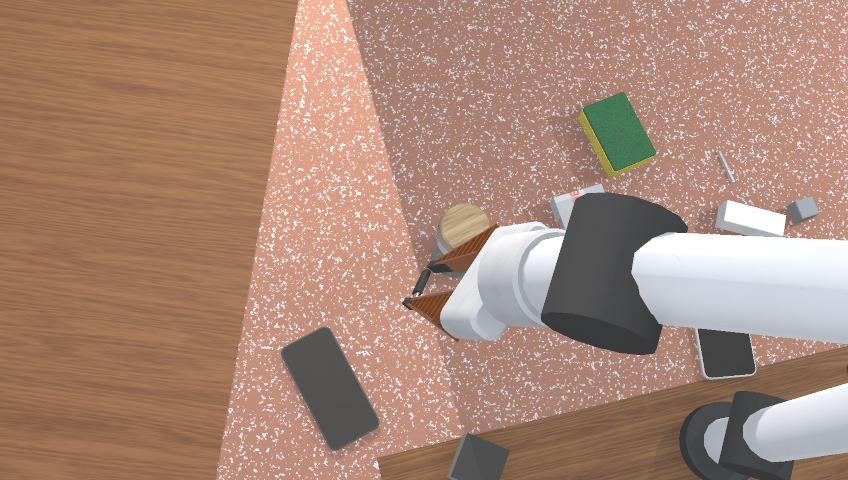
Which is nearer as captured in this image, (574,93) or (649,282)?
(649,282)

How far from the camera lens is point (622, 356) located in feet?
4.068

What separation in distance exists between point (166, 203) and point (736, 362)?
119.6 centimetres

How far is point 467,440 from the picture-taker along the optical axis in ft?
3.741

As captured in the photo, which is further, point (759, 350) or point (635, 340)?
point (759, 350)

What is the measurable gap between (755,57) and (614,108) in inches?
9.90

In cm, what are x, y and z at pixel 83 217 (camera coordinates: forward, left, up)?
(190.4, 69.9, 4.6)

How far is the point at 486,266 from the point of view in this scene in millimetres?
716

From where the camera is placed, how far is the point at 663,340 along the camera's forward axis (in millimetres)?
1249

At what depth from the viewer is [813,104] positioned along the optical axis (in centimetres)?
135.6

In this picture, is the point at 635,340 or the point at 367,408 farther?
the point at 367,408

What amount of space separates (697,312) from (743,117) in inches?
33.83

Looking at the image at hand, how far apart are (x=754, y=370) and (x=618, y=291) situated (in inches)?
29.14

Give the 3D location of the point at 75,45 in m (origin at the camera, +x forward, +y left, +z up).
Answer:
(2.002, 0.752, 0.420)

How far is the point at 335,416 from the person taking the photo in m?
1.187

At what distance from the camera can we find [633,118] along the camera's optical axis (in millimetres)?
1293

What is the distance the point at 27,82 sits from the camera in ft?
6.474
